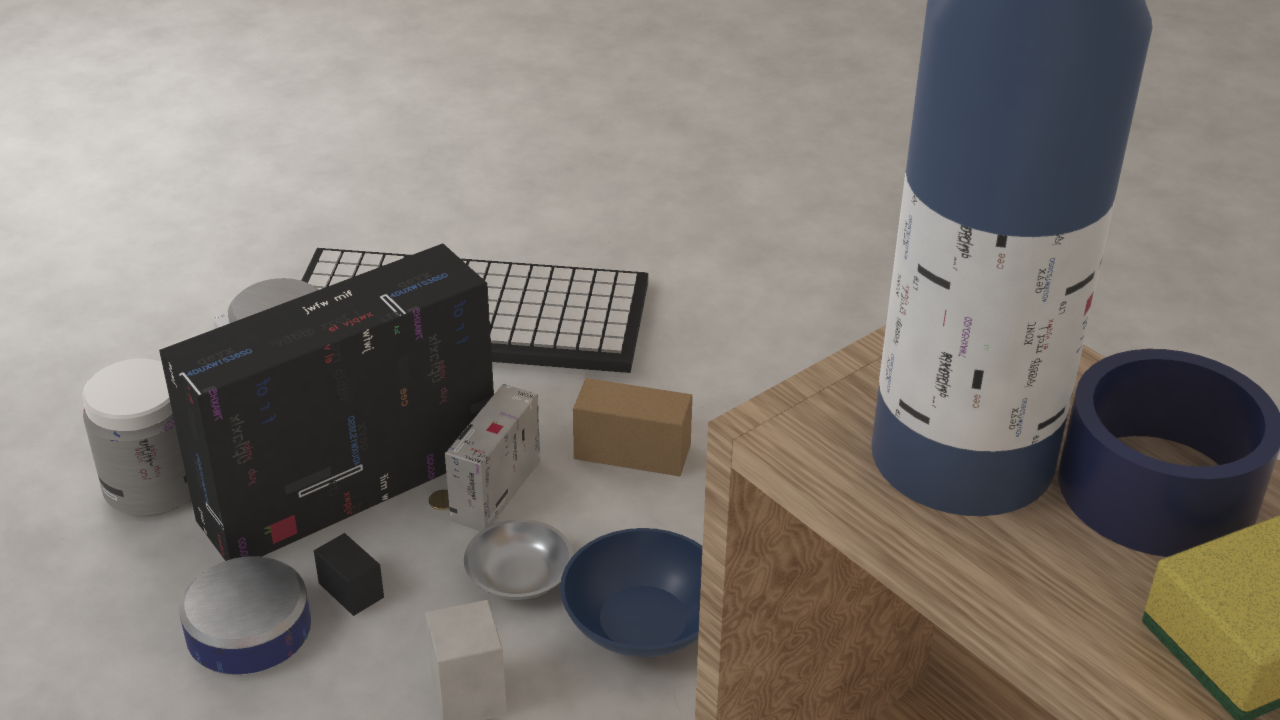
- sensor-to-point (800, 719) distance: 100.6 cm
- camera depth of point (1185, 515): 73.1 cm
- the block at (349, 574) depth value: 114.4 cm
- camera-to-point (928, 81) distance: 66.4 cm
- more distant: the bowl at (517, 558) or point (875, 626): the bowl at (517, 558)
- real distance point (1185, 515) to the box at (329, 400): 63.3 cm
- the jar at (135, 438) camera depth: 118.6 cm
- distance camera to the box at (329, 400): 116.6 cm
